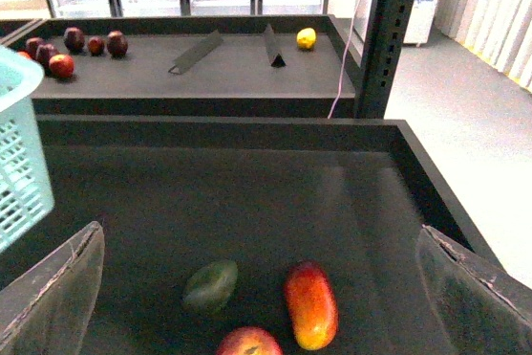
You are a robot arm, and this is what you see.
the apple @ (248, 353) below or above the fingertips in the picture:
below
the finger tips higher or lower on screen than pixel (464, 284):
higher
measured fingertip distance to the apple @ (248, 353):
374 mm
